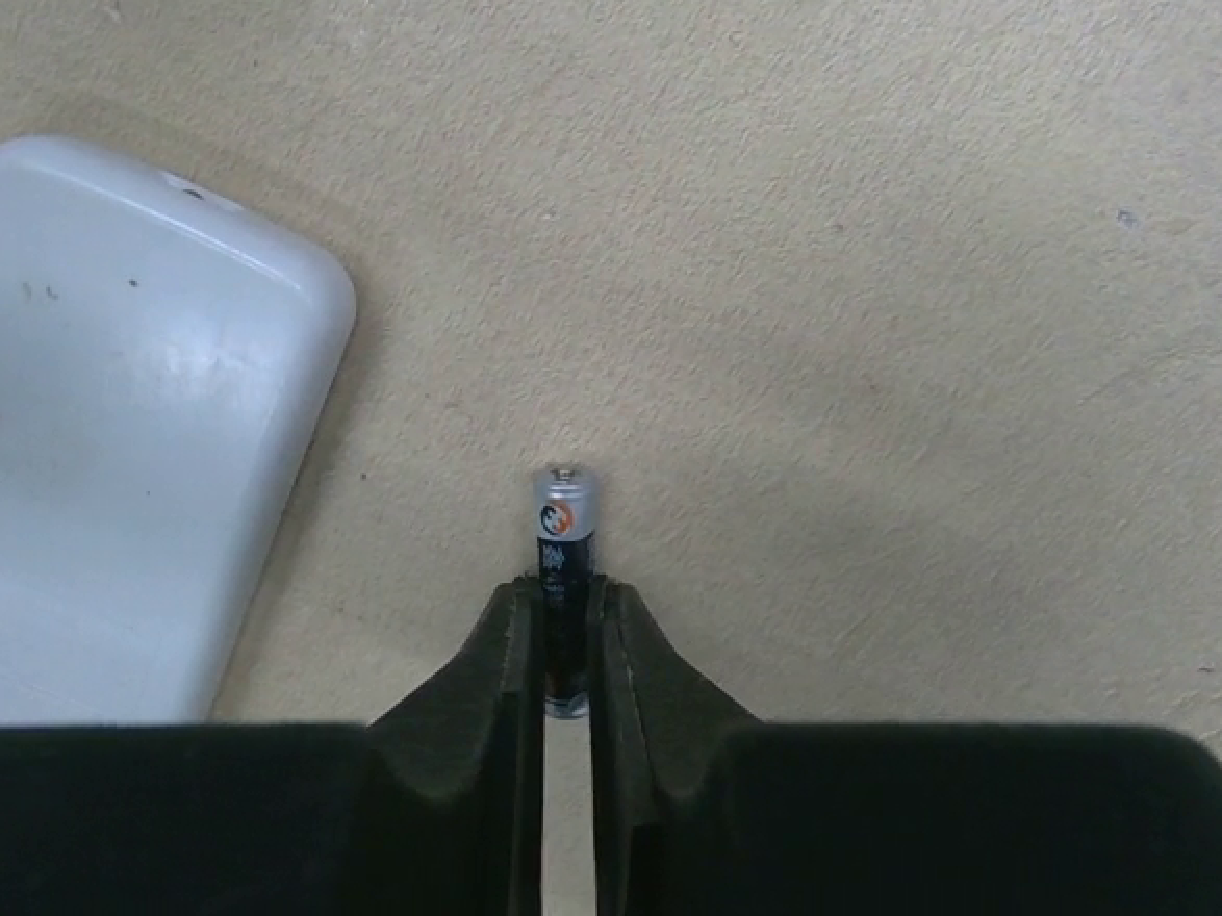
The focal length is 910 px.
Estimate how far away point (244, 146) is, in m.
0.136
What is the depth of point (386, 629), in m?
0.158
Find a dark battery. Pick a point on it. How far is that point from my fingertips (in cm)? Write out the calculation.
Where the fingertips would meet: pixel (571, 589), depth: about 14.8 cm
Dark battery: pixel (563, 479), depth: about 14.7 cm
Ahead = object depth - fingertip depth = 14.7 - 14.8 = -0.1 cm
Right of the fingertips: about -0.1 cm
Down from the fingertips: about -1.8 cm
Straight-line distance = sqrt(ahead^2 + right^2 + down^2) = sqrt((-0.1)^2 + (-0.1)^2 + (-1.8)^2) = 1.8 cm
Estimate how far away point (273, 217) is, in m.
0.139
